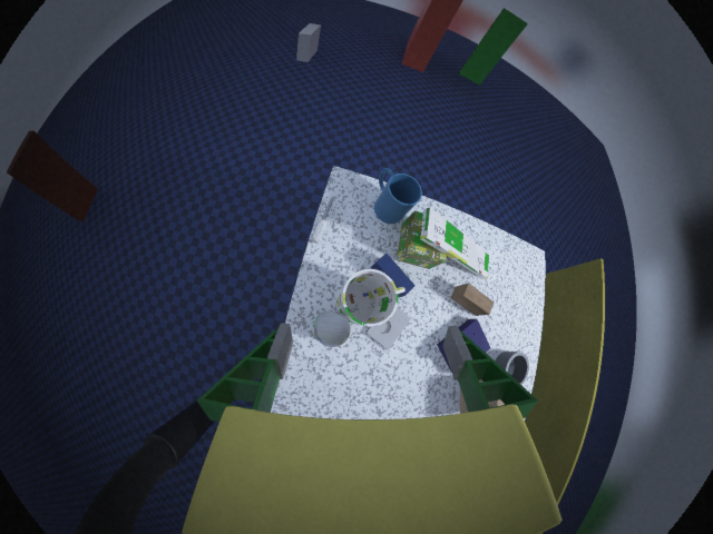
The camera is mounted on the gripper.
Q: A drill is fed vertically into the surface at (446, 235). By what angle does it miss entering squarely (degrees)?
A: 25
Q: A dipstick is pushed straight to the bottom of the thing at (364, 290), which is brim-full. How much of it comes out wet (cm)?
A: 11
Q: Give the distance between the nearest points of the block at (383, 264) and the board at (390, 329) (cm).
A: 2
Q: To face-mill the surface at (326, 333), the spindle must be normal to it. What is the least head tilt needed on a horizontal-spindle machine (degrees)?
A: 90
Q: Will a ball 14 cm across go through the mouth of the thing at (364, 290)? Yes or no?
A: no
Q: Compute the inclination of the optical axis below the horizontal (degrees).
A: 73
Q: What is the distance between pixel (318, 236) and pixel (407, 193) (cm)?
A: 21
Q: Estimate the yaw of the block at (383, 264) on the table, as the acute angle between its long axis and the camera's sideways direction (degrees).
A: 47
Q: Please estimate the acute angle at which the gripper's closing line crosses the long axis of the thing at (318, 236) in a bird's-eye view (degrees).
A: 73
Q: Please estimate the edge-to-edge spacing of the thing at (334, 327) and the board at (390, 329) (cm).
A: 5
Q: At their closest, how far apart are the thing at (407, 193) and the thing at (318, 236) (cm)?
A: 9
